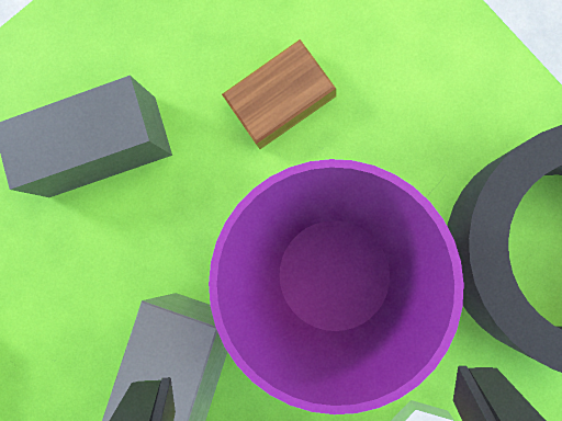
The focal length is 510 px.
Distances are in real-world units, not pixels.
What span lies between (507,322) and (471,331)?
49 mm

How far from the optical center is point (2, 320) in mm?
284

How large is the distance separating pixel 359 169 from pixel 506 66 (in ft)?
0.451

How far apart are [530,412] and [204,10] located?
258mm

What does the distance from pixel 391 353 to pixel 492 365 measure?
0.269ft

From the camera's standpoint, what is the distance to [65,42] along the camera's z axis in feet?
0.968

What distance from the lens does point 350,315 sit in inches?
10.23

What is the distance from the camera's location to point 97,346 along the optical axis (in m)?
0.277

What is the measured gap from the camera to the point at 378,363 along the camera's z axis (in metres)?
0.203

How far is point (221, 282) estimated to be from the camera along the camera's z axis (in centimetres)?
18.8

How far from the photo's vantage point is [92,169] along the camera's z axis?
0.860 feet

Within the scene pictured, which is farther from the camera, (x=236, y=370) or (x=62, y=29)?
(x=62, y=29)

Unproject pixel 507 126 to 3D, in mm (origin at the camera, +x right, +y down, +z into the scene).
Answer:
(117, -43, 264)

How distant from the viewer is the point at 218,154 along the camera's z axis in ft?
0.916

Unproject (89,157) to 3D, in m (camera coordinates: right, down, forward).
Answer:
(-0.094, -0.026, 0.249)

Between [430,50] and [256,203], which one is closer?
[256,203]

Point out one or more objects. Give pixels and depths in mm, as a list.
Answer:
- cup (336, 286): 262 mm
- block (173, 352): 222 mm

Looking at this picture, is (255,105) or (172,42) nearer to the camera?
(255,105)
